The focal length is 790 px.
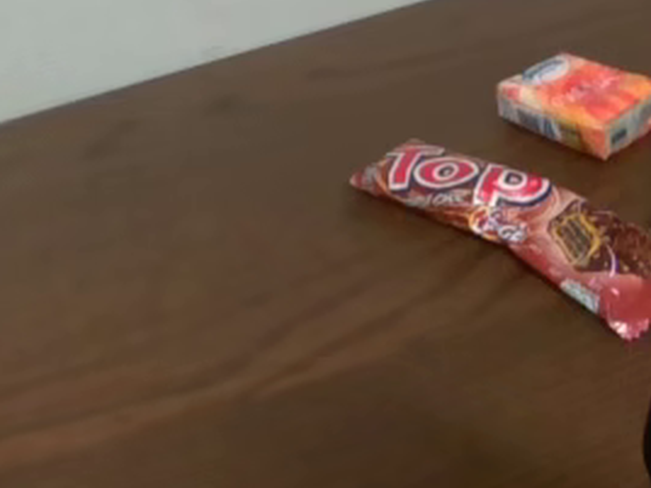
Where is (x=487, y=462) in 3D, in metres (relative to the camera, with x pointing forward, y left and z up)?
(0.290, -0.054, -0.075)

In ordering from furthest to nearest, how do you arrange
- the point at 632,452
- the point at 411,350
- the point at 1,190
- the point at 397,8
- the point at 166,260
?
the point at 397,8, the point at 1,190, the point at 166,260, the point at 411,350, the point at 632,452

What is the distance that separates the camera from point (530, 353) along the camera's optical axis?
32.6 centimetres

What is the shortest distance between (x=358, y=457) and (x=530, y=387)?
71 mm

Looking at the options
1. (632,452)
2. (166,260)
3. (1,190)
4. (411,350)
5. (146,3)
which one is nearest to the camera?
(632,452)

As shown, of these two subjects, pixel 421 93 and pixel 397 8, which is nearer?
pixel 421 93

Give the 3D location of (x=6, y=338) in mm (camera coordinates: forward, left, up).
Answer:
(373, 156, -46)

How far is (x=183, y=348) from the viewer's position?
1.160ft

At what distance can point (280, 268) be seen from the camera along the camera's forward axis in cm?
38.8

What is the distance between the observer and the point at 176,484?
296 mm

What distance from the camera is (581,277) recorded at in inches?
13.31

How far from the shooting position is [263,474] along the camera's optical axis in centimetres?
29.6

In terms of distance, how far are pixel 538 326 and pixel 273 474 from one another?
123 mm

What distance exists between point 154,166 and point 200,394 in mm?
197

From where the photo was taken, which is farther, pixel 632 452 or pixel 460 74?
pixel 460 74

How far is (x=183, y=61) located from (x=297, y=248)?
0.812ft

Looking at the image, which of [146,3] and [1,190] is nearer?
[1,190]

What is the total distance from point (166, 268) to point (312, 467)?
0.479 feet

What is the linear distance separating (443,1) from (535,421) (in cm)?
41.1

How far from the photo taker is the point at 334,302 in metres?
0.364

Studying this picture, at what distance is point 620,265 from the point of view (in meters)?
0.336

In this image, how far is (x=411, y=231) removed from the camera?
398 millimetres

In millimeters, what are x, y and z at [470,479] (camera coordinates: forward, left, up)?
(285, -48, -79)
